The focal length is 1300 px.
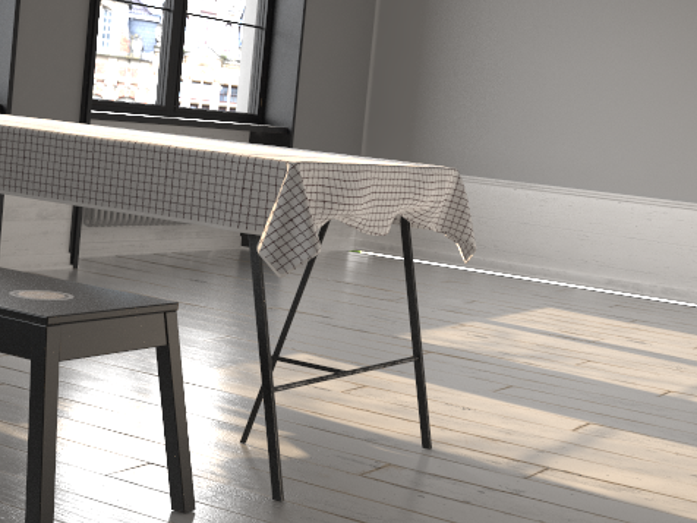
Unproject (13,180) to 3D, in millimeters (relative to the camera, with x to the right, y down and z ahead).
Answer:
(-857, -209, 3381)

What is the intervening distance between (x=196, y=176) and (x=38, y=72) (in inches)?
137

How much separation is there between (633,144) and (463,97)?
1.21 meters

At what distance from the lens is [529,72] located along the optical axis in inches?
321

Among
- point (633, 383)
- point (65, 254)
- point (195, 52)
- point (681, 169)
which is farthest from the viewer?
point (195, 52)

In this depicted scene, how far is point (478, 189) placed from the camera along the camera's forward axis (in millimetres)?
8375

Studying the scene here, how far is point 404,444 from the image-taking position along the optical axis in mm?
3662

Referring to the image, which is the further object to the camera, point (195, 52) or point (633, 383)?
point (195, 52)

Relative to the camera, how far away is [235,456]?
11.1 ft

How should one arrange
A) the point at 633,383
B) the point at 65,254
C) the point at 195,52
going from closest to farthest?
the point at 633,383
the point at 65,254
the point at 195,52

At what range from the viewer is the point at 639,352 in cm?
565

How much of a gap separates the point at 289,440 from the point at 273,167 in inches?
37.6

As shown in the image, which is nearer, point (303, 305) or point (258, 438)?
point (258, 438)

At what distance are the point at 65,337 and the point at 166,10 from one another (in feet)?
16.4

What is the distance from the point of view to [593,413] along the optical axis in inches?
169

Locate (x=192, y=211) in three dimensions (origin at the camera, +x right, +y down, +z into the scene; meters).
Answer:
(-0.37, -0.12, 3.08)

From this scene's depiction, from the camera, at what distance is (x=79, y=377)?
13.6 feet

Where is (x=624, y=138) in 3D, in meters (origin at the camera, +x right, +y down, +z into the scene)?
(1.69, -0.75, 7.83)

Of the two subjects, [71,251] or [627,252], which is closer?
[71,251]

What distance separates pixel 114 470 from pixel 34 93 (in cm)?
350

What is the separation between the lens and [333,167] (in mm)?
3047

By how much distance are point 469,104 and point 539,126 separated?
0.52m

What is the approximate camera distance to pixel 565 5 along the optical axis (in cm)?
799
